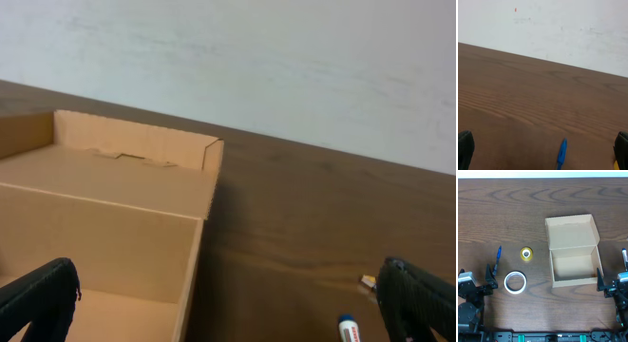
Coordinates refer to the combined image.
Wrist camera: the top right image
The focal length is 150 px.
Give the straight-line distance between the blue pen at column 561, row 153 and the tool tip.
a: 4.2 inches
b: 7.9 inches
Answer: b
